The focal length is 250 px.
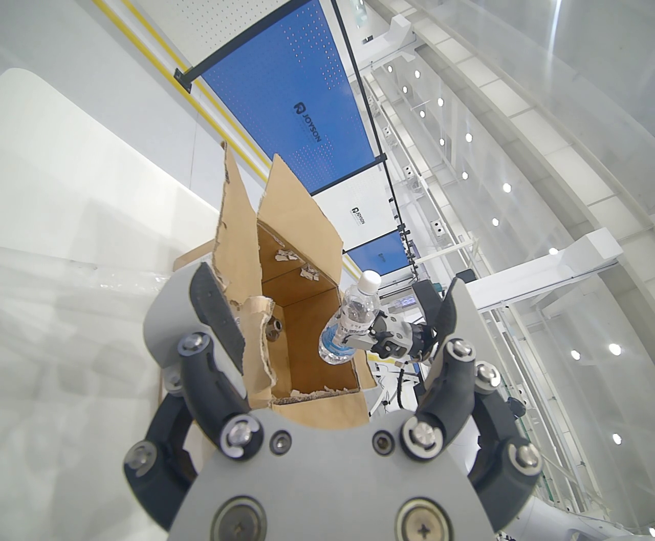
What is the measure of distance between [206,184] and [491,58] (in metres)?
9.948

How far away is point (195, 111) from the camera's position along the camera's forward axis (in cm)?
169.8

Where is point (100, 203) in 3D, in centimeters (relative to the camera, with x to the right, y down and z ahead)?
(-30.7, -8.8, 30.4)

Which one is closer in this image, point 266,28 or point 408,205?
point 266,28

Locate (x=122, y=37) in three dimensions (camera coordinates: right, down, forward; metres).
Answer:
(-1.195, -1.312, 1.221)

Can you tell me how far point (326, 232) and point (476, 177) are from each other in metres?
9.388

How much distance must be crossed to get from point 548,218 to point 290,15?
8.304m

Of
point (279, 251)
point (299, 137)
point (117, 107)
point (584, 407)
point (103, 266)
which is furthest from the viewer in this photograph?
point (584, 407)

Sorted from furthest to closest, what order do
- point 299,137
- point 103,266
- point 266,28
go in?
point 299,137 > point 266,28 > point 103,266

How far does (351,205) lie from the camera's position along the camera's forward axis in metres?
3.117

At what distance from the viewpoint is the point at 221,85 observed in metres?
1.775

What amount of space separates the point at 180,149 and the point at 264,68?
0.901 meters

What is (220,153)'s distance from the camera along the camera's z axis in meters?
1.855

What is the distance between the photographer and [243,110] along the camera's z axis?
195.7 cm

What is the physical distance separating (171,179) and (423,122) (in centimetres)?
1079.0

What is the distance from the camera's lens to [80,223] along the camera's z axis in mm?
275

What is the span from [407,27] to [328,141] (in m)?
9.066

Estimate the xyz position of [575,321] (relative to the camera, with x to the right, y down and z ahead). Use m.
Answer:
(6.810, 1.435, 6.458)

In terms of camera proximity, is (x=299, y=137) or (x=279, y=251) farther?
(x=299, y=137)

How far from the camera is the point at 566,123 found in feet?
19.592

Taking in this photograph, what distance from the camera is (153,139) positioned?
1.255 meters

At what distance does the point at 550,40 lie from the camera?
525.5 centimetres

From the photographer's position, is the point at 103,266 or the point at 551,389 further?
the point at 551,389
